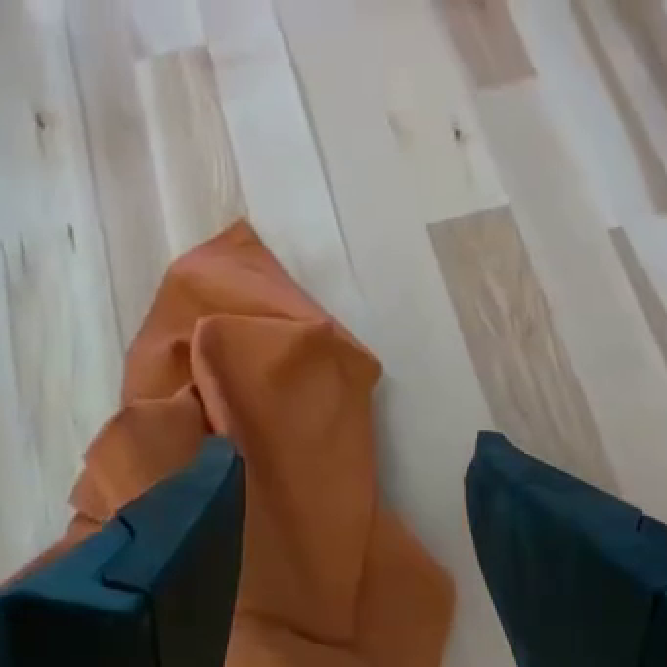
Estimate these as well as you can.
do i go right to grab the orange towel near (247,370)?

No.

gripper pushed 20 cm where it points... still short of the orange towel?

No.

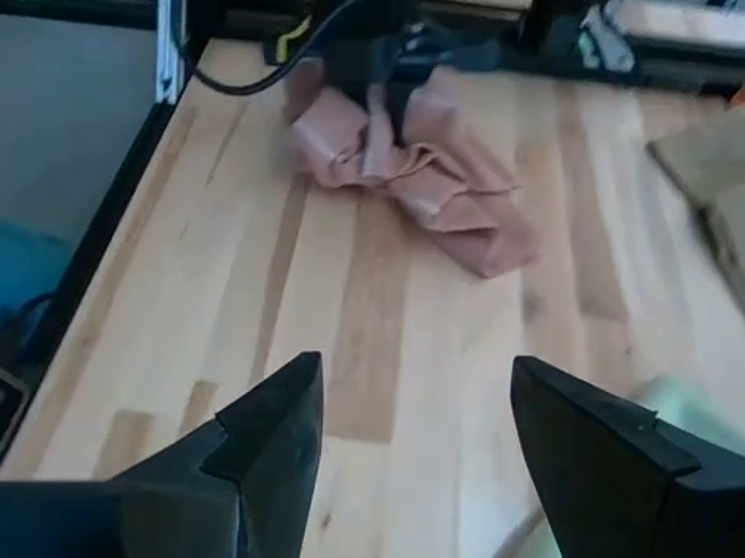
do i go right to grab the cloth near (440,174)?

Yes.

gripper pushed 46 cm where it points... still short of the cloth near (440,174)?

No.

